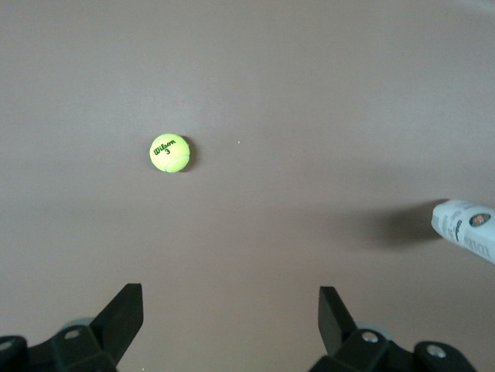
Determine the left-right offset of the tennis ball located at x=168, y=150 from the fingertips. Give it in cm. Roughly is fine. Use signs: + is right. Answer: -13
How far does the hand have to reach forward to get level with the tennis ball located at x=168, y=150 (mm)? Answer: 351
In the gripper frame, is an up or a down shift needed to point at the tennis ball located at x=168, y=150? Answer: up
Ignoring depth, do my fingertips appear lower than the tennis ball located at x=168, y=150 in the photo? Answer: yes
